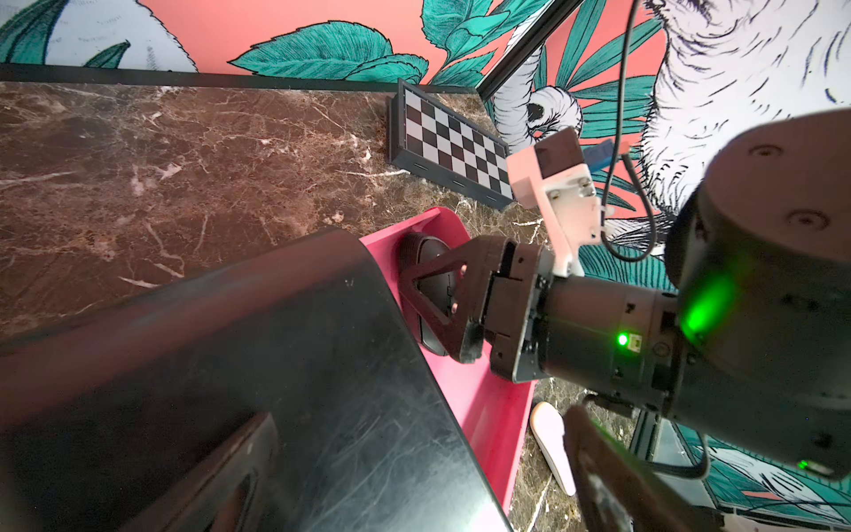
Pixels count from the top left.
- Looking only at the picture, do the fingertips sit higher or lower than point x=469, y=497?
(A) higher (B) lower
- A
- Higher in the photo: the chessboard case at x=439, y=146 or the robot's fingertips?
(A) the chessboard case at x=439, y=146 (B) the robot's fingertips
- A
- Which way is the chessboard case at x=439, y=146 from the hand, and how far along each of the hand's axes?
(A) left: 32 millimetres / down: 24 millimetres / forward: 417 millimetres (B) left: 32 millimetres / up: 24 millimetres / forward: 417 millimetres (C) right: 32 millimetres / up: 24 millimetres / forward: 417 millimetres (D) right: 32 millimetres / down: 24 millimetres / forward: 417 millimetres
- C
